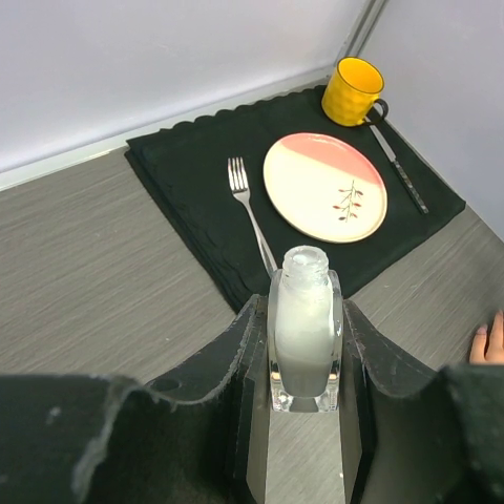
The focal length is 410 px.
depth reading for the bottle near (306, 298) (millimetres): 116
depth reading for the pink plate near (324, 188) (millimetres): 650
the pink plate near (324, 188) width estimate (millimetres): 207
